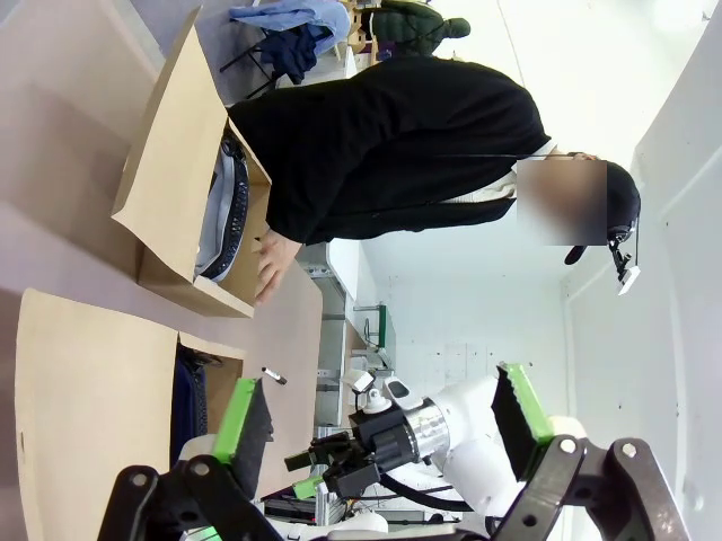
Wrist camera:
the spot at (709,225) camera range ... 1578 mm
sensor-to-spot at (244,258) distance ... 648 mm
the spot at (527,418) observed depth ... 106 mm
